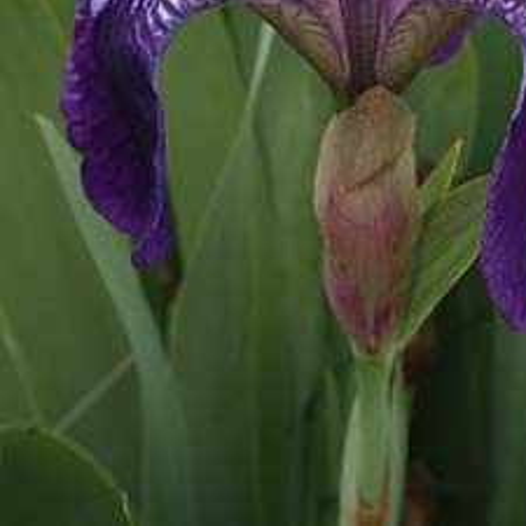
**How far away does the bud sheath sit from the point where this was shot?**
Around 0.359 m.

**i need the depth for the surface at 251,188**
Around 0.447 m.

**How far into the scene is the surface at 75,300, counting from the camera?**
Around 0.465 m.

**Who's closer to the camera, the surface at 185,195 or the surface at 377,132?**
The surface at 377,132.

